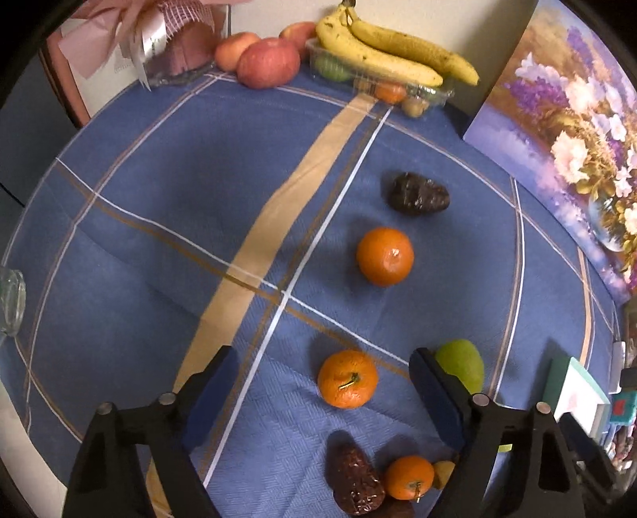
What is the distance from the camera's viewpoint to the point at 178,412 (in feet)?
0.201

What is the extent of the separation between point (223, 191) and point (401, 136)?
0.190 metres

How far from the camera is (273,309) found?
0.507ft

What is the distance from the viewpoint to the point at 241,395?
0.136 meters

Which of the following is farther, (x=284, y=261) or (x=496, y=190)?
(x=496, y=190)

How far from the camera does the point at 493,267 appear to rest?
188 mm

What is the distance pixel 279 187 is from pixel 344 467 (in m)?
0.203

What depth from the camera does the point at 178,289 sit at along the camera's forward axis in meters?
0.148

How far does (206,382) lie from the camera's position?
78 millimetres

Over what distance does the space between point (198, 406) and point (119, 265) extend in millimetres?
153

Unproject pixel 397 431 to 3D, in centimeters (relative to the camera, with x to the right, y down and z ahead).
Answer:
(5.3, 10.6, 14.1)

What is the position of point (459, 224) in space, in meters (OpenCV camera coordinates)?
(0.126, -0.050, 0.195)

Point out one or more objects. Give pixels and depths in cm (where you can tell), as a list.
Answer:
- green mango (462, 367): 13.0 cm
- tangerine (408, 476): 11.2 cm
- glass (10, 301)
- dark dried fruit (418, 194): 16.9 cm

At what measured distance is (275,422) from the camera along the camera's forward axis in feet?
0.441

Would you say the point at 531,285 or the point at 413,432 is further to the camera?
the point at 531,285

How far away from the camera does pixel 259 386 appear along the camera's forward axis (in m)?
0.140

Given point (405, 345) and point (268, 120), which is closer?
point (405, 345)

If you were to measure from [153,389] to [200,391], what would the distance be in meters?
0.098
